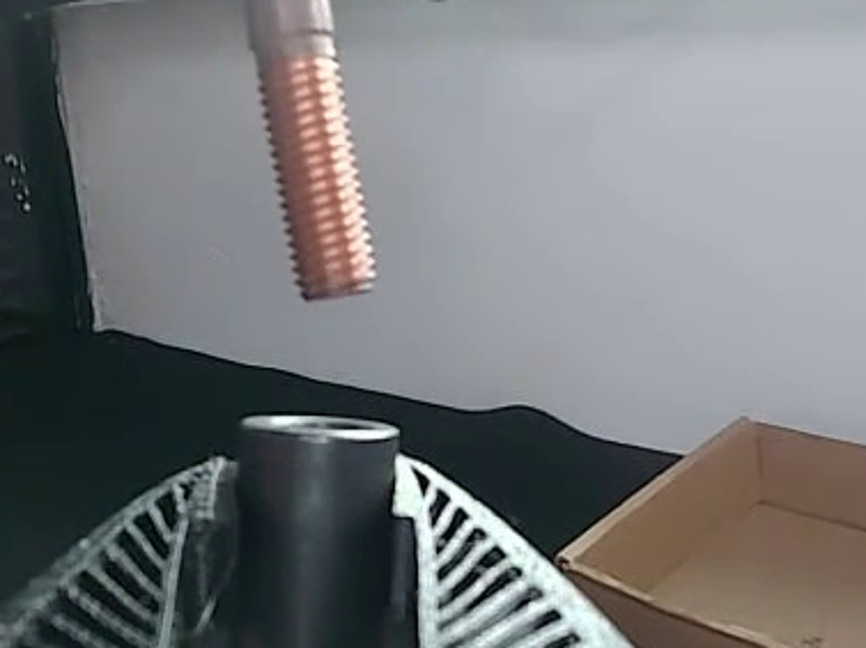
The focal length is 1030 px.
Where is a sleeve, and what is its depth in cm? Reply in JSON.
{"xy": [318, 566], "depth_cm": 12.6}
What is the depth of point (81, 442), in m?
0.593
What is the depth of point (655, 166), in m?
0.489
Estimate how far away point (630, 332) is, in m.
0.521
